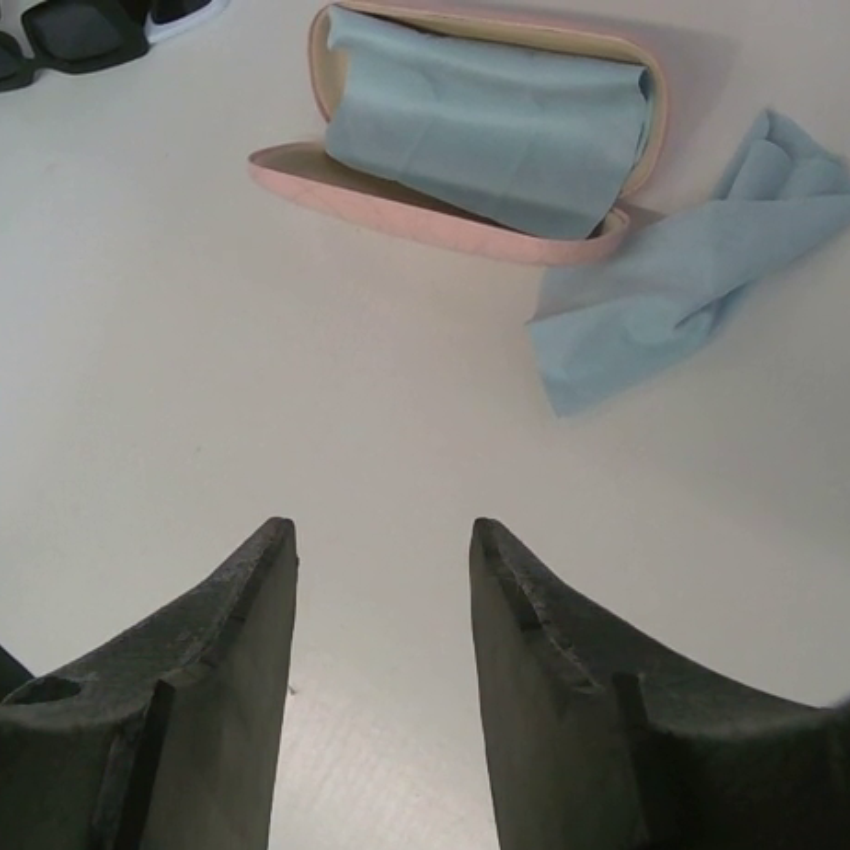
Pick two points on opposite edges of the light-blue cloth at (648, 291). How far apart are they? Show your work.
Real size ≈ 12.8 cm
Edges: (541, 371), (834, 155)
Size in the image = √((834 - 541)² + (371 - 155)²) = 364 px
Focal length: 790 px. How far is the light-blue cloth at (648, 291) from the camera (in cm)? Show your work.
Depth = focal length · real size / size in the image = 790 · 12.8 / 364 = 27.8 cm
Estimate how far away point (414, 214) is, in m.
0.284
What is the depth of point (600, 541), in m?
0.288
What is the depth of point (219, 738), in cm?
7.7
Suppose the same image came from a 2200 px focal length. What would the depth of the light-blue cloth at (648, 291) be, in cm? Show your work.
Depth = focal length · real size / size in the image = 2200 · 12.8 / 364 = 77.4 cm
